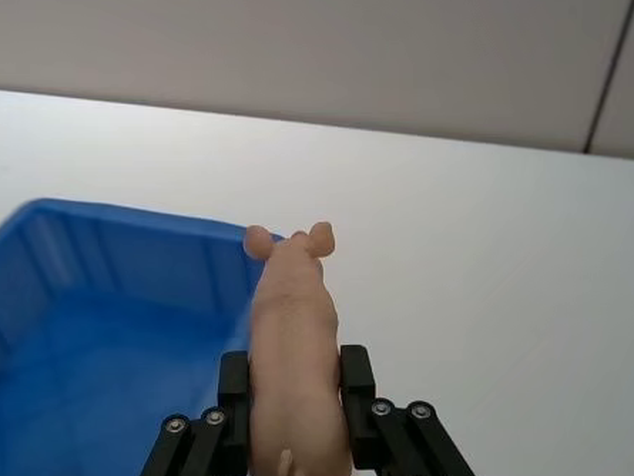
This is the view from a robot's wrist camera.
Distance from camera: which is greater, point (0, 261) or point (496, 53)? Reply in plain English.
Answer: Point (496, 53).
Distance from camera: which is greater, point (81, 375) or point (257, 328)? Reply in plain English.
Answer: Point (81, 375).
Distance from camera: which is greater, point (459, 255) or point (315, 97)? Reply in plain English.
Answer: Point (315, 97).
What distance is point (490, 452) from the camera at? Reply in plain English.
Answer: Roughly 29.3 cm.
